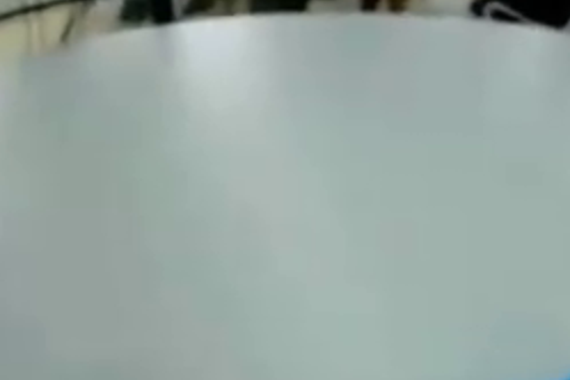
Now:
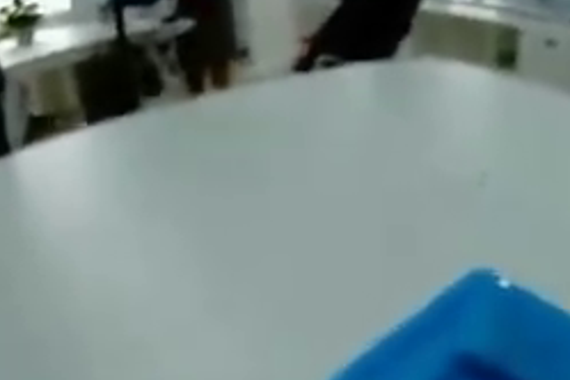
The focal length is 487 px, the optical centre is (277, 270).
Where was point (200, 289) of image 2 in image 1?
[365, 229]
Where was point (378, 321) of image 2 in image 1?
[545, 328]
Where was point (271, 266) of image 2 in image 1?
[446, 226]
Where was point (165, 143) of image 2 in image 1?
[346, 53]
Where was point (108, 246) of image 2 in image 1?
[270, 149]
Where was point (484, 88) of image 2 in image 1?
out of view
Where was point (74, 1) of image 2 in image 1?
out of view
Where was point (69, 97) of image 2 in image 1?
out of view
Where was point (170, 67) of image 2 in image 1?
out of view
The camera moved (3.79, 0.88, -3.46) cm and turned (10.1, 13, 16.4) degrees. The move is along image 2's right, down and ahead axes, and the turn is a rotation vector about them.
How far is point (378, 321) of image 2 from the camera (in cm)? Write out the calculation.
Same point in image 1: (545, 328)
Lens distortion: too large to triangulate
Estimated depth ≈ 29.3 cm
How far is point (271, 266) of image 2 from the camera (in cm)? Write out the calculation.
Same point in image 1: (446, 226)
Lens distortion: too large to triangulate
Estimated depth ≈ 34.5 cm
